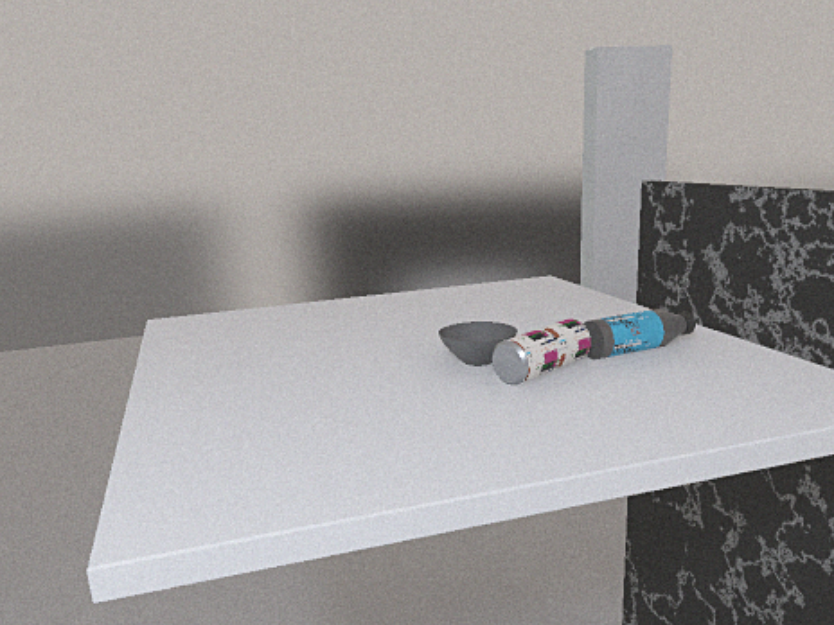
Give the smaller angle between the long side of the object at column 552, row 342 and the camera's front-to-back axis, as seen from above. approximately 47°
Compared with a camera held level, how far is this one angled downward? approximately 13°
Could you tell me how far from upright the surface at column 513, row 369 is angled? approximately 1°
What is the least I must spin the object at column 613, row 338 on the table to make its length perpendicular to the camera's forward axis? approximately 24°
